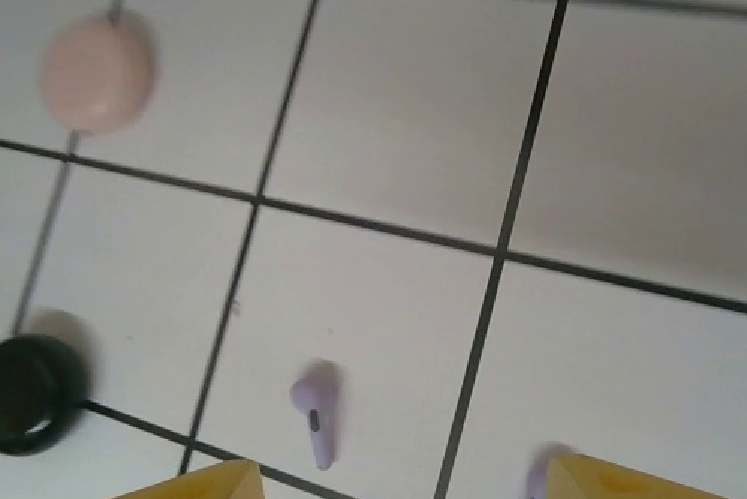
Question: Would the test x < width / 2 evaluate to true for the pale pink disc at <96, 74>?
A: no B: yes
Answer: B

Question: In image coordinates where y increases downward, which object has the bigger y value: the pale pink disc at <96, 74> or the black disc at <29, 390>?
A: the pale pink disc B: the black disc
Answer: B

